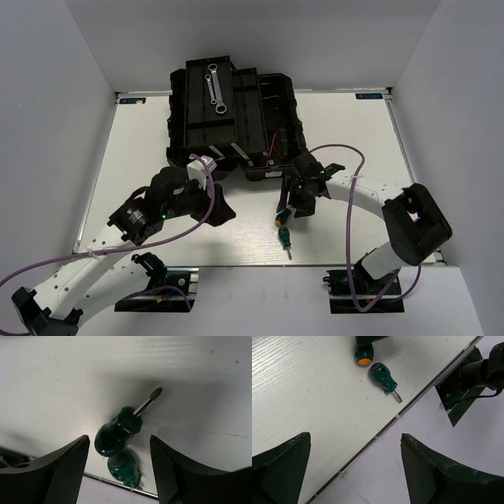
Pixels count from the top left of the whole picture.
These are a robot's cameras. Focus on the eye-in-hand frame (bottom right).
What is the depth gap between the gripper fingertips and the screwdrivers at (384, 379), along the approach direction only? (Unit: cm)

19.3

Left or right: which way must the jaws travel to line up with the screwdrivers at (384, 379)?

right

